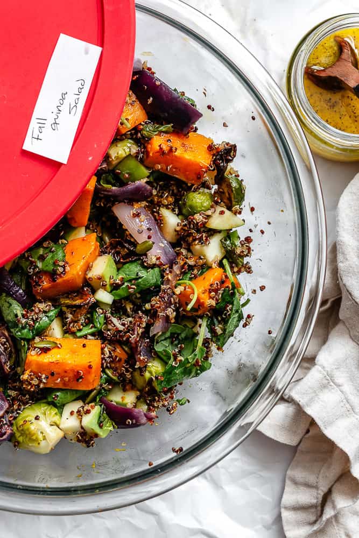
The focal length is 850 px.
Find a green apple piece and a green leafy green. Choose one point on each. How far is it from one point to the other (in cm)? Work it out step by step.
Green apple piece: pixel (71, 420), depth ~ 44.3 cm
Green leafy green: pixel (184, 353), depth ~ 45.7 cm
Difference across the image ~ 6.8 cm
Depth difference = 45.7 - 44.3 = 1.4 cm
Total distance = sqrt(difference across the image**2 + depth difference**2) = sqrt(6.8**2 + 1.4**2) = 6.9 cm
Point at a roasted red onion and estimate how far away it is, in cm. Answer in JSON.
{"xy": [163, 101], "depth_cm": 45.2}
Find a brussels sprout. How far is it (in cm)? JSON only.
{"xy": [37, 428], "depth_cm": 43.5}
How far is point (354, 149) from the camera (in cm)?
51.0
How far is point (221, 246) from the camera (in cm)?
46.3
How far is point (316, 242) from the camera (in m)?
0.49
